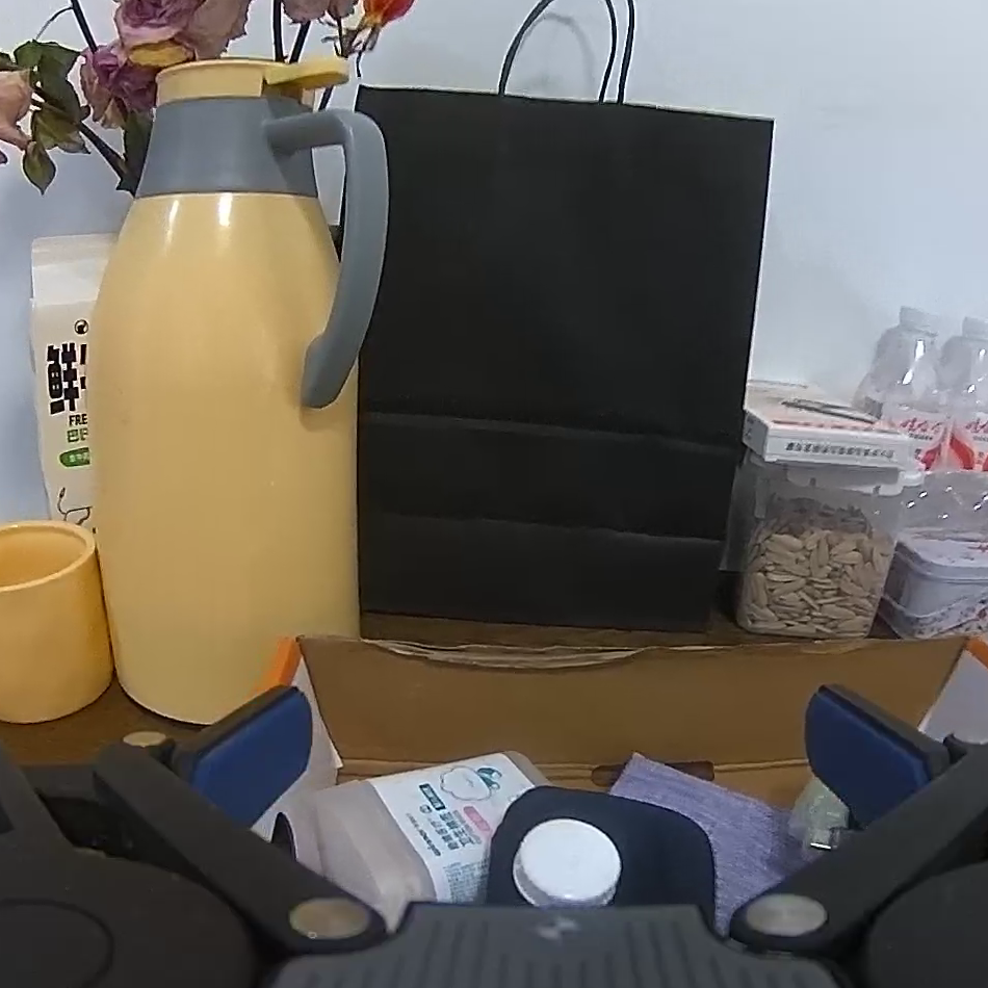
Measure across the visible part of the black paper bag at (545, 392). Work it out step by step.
True size ≈ 32.8 cm
Edges: (530, 625), (566, 98)
Size in the image = √((566 − 530)² + (625 − 98)²) = 528 px
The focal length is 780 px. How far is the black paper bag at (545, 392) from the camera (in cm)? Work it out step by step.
Depth = focal length × true size / size in the image = 780 × 32.8 / 528 = 48.5 cm
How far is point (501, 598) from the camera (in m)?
0.490
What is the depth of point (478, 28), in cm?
48.4
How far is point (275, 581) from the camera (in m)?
0.338
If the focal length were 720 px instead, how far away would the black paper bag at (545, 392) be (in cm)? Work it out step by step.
Depth = focal length × true size / size in the image = 720 × 32.8 / 528 = 44.7 cm
